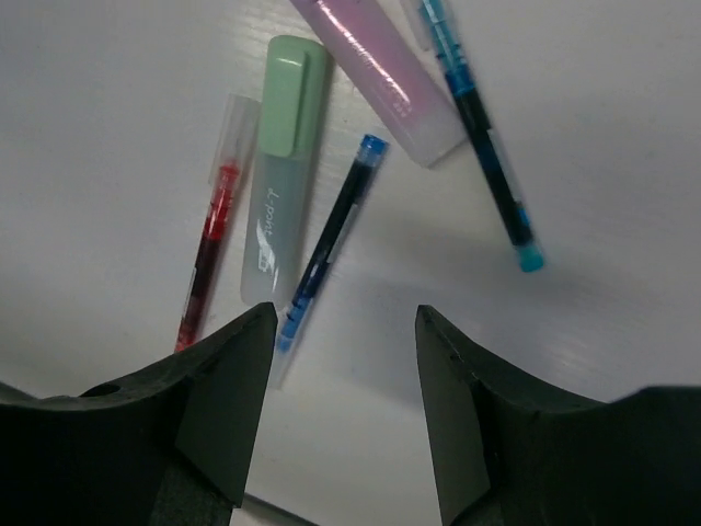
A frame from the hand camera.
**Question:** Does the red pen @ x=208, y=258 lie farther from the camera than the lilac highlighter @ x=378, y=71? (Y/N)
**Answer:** Y

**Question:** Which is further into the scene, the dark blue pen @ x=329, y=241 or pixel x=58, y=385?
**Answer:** Pixel x=58, y=385 is more distant.

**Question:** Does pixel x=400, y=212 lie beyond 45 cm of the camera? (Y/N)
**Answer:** N

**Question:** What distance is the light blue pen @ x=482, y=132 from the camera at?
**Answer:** Approximately 16.2 cm.

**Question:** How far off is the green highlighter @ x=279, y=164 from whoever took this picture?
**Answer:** About 18.1 cm from the camera.

